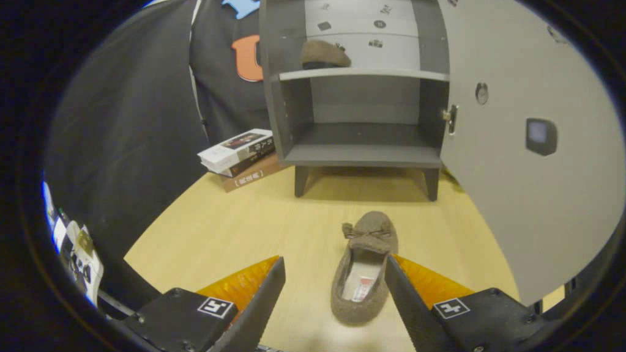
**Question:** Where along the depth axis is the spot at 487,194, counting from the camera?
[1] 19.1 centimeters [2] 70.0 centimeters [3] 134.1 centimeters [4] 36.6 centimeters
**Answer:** 1

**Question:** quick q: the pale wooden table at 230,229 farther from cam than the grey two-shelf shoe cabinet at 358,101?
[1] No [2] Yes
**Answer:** 1

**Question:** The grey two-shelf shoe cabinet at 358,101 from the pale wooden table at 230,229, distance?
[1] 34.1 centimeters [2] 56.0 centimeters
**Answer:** 2

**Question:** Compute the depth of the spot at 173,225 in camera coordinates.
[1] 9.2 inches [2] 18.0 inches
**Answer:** 2

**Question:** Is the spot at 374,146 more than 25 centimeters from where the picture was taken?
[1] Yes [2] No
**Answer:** 1

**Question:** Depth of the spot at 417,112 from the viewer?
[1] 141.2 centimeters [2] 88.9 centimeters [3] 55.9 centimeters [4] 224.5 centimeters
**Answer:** 3

